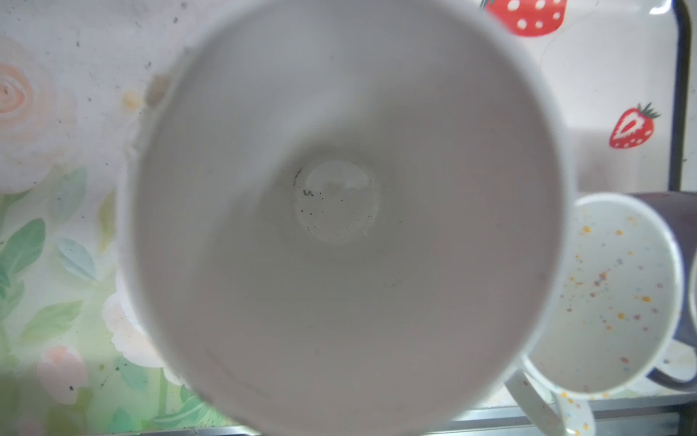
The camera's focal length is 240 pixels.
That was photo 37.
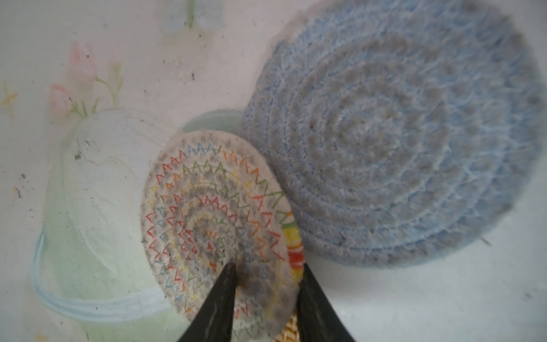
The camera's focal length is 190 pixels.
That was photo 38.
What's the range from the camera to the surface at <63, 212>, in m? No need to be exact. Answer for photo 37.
0.18 meters.
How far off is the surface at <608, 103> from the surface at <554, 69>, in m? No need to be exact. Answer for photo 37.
0.06 meters.
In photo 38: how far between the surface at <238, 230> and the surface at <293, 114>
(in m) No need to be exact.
0.06 meters.
